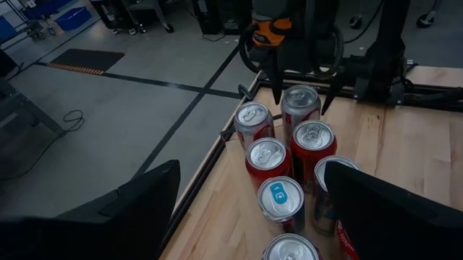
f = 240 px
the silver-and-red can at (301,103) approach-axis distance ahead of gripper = 266 millimeters
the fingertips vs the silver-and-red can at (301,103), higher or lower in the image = lower
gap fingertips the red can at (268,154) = 214 millimeters
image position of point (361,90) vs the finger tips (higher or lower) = higher
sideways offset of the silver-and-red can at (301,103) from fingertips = 96 millimeters right
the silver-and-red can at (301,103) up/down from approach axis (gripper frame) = 28 millimeters down
